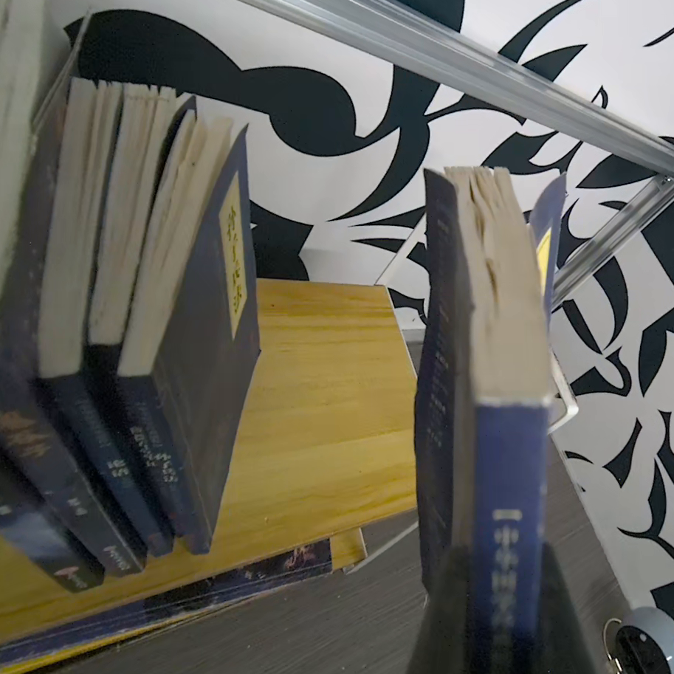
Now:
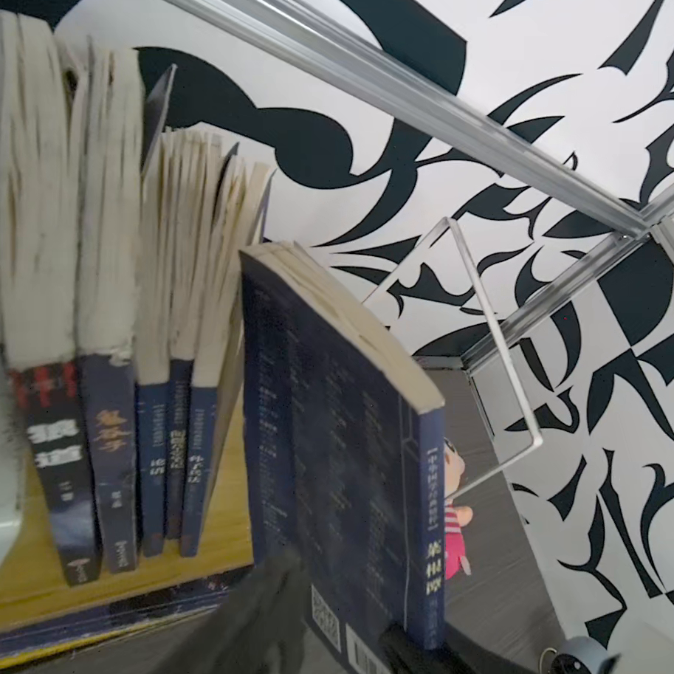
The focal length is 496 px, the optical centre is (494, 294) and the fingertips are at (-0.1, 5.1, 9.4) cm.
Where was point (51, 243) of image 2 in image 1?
out of view
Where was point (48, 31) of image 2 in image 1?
out of view
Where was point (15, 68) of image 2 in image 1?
out of view
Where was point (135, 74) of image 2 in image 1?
[37, 14]
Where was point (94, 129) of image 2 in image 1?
out of view
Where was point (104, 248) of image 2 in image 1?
out of view
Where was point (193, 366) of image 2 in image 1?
[120, 352]
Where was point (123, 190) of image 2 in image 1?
[4, 142]
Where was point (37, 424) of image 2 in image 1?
out of view
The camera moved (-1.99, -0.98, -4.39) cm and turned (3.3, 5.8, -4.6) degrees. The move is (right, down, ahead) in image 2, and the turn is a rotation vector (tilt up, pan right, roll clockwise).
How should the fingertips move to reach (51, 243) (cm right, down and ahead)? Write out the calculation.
In image 1: out of view, so can't triangulate
Depth by eye ≈ 14.1 cm
Right of the camera = (x - centre x) · depth / focal length = (51 - 494) · 14.1 / 496 = -12.6 cm
Down from the camera = (y - centre y) · depth / focal length = (243 - 294) · 14.1 / 496 = -1.4 cm
From the fingertips = (right, down, depth) - fingertips = (-12.6, -1.4, 14.1) - (-0.1, 5.1, 9.4) = (-12.5, -6.5, 4.7) cm
Is that point where the fingertips would close? no
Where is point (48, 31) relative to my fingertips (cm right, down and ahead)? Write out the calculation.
In image 1: out of view, so can't triangulate
Depth by eye ≈ 18.5 cm
Right of the camera ≈ -16.7 cm
Down from the camera ≈ -9.2 cm
From the fingertips = (right, down, depth) - fingertips = (-16.7, -9.2, 18.5) - (-0.1, 5.1, 9.4) = (-16.6, -14.3, 9.1) cm
Is that point where the fingertips would close? no
